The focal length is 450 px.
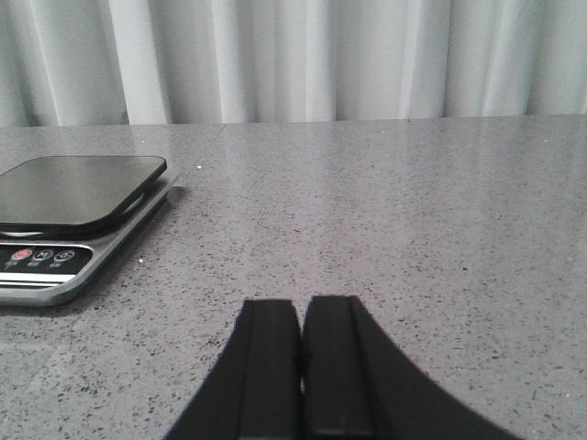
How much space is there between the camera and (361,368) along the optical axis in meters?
0.08

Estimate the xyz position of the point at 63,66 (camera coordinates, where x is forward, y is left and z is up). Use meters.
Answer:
(0.680, 0.338, 0.213)

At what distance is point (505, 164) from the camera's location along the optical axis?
1.581 ft

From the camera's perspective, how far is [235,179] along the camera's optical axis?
0.47 m

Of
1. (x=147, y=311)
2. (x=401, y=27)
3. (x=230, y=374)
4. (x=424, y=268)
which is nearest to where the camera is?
(x=230, y=374)

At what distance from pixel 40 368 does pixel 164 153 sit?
36.7cm

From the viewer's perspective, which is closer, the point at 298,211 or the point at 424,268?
the point at 424,268

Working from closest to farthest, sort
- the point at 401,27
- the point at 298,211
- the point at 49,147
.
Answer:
the point at 298,211 → the point at 49,147 → the point at 401,27

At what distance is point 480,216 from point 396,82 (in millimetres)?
366

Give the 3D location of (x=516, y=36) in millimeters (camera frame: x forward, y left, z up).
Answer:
(626, -311, 238)

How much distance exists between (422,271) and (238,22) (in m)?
0.48

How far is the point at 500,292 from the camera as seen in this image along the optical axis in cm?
27.8

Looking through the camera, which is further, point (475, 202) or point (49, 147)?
point (49, 147)

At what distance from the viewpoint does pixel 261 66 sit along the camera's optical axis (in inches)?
26.88

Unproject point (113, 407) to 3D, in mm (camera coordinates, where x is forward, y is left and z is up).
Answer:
(210, 82, -91)

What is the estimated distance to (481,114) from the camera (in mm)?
684

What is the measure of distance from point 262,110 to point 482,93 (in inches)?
13.07

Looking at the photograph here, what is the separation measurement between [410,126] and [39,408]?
0.55 metres

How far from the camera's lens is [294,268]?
31.1 centimetres

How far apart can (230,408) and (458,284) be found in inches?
9.75

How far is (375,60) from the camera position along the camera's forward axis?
2.210 feet

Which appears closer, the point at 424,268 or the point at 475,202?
the point at 424,268

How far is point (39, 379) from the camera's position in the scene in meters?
0.23
